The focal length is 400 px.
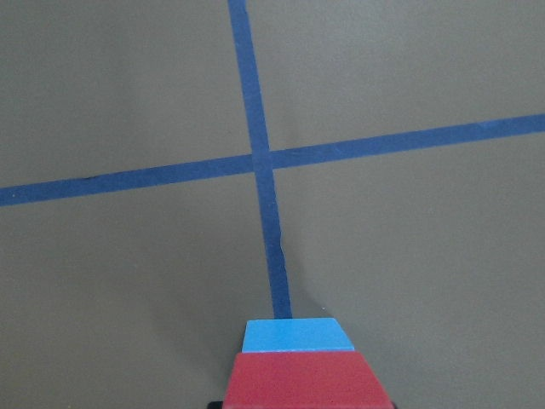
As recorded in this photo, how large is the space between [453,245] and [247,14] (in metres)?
0.169

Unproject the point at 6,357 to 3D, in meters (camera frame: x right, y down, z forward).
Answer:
(-0.144, 0.082, 0.213)

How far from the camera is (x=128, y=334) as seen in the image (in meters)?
0.214

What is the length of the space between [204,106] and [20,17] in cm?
11.2

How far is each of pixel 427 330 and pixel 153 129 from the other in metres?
0.185

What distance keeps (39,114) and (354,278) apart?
19.3 centimetres

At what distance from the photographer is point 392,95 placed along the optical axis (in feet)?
0.708

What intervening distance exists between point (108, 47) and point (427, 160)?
184 mm

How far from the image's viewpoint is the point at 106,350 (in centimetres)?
21.3

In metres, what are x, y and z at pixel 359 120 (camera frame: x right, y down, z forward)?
(0.048, -0.047, 0.216)

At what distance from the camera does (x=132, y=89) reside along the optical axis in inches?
8.44

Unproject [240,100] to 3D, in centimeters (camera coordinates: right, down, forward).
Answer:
(-1.7, -5.7, 21.5)

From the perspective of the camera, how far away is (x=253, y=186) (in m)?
0.215

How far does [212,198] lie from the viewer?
0.704 ft

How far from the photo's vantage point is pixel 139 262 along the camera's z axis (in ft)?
0.702

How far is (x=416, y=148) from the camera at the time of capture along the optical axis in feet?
0.708

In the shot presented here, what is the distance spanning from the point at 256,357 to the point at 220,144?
113 millimetres

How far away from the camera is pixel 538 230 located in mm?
216
